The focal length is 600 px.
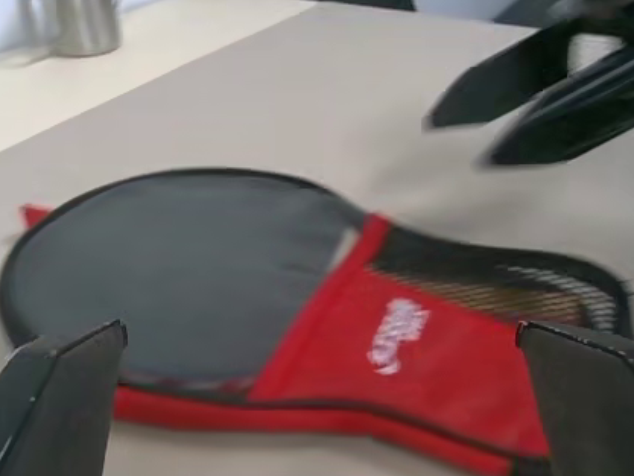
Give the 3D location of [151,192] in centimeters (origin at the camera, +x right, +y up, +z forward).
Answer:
(-10.0, 2.7, 36.0)

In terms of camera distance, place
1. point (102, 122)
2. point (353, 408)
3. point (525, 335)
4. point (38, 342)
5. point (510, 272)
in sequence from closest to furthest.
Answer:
point (38, 342) < point (525, 335) < point (353, 408) < point (510, 272) < point (102, 122)

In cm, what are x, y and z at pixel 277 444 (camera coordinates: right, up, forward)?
(-1.4, -7.7, 21.5)

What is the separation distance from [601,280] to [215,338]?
17.5 cm

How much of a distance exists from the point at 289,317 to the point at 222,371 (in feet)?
0.143

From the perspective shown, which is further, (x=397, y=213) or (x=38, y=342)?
(x=397, y=213)

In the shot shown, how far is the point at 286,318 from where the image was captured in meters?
0.262

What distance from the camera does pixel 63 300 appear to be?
0.879 ft

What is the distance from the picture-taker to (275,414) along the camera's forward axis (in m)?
0.216

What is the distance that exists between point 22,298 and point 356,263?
0.159 meters

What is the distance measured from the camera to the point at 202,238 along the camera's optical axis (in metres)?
0.319

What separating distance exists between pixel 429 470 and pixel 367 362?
0.155 ft

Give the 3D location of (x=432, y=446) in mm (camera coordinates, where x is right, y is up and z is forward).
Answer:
(40, -73, 206)

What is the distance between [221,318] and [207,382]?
4.1 cm

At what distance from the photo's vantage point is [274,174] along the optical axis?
1.223 ft

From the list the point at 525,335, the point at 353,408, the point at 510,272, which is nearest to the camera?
the point at 525,335

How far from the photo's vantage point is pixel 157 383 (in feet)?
0.740

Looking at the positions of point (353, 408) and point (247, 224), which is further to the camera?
point (247, 224)

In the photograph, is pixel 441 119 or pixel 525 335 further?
pixel 441 119

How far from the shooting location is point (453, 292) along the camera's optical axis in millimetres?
274

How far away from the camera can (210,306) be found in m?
0.270

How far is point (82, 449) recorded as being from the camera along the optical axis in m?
0.077

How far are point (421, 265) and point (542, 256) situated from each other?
0.187 ft
